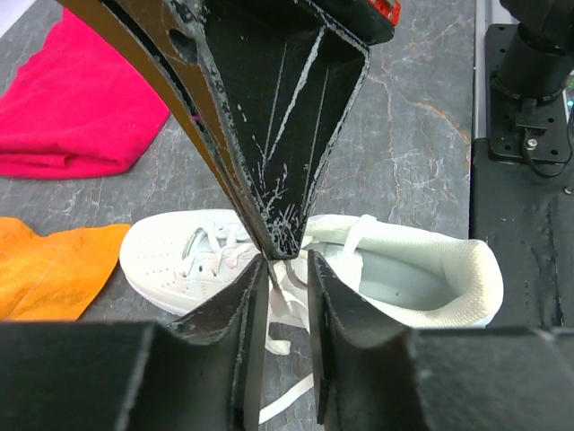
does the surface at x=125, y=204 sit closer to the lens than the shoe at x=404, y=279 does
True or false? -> false
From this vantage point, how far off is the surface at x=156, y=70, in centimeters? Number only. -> 10.3
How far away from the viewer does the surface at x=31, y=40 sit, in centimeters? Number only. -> 54.1
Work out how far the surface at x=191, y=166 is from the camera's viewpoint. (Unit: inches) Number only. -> 15.1
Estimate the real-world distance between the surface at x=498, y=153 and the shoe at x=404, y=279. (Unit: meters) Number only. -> 0.175
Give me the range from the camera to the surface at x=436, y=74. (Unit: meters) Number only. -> 0.405
